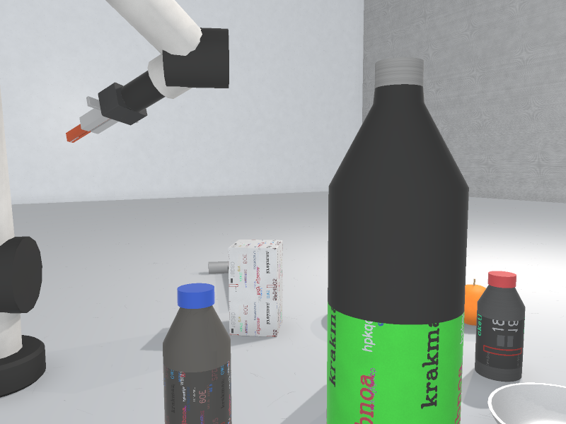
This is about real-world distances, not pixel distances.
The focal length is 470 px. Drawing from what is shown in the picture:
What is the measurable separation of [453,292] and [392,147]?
0.305ft

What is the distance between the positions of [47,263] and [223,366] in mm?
970

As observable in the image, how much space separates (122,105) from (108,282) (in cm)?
41.8

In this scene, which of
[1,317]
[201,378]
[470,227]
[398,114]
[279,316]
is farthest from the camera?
[470,227]

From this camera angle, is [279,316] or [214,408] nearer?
[214,408]

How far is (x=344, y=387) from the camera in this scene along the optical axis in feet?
0.961

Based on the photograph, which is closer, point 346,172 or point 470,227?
point 346,172

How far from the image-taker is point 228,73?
0.686 meters

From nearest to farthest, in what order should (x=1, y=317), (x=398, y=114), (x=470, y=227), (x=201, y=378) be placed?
1. (x=398, y=114)
2. (x=201, y=378)
3. (x=1, y=317)
4. (x=470, y=227)

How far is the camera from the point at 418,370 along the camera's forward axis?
0.273m

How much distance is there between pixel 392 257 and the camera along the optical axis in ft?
0.878

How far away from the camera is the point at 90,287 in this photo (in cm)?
95.2

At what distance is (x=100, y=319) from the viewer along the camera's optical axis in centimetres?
75.6

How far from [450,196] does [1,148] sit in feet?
1.528

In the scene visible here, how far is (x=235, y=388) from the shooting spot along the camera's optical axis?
521 millimetres

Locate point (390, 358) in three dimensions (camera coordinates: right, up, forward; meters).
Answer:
(0.062, -0.085, 0.273)

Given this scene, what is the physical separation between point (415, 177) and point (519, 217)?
2.177 metres

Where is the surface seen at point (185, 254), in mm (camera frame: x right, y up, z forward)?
(-268, -118, 1294)

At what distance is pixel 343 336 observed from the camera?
291 mm

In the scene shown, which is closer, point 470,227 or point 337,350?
point 337,350

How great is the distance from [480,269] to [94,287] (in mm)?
859

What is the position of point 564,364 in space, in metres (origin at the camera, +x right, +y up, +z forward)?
(0.347, -0.189, 0.579)

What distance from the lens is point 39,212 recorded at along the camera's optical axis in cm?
246.1
